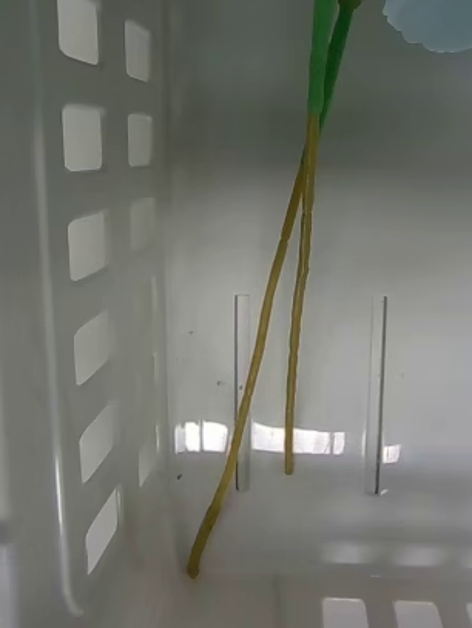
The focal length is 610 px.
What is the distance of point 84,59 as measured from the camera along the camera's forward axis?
14.2cm

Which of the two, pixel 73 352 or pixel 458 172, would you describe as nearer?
pixel 73 352

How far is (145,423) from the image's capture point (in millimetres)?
210

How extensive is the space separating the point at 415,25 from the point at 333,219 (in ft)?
0.317

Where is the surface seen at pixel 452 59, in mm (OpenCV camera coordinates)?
(71, -83, 188)

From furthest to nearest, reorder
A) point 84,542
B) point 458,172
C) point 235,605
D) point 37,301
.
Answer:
point 235,605 → point 458,172 → point 84,542 → point 37,301

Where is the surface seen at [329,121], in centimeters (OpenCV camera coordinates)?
(3.1, -6.5, 19.8)

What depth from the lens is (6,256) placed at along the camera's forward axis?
119 millimetres

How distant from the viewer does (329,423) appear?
228 mm

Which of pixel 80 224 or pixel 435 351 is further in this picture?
pixel 435 351

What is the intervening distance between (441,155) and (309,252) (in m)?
0.055

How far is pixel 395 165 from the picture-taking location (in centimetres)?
20.0

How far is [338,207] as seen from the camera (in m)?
0.206

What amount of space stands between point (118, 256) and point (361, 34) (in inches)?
4.22

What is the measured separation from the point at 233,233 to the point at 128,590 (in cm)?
12.1

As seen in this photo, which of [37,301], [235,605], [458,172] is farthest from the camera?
[235,605]

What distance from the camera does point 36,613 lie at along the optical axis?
0.466ft

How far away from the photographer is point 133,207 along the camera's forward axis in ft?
0.600

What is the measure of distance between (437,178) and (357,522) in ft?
0.433

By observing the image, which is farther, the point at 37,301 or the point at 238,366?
the point at 238,366

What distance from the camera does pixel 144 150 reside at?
0.189 metres

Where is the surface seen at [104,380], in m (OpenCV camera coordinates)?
(-0.036, 0.018, 0.170)

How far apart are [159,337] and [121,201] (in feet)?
0.199
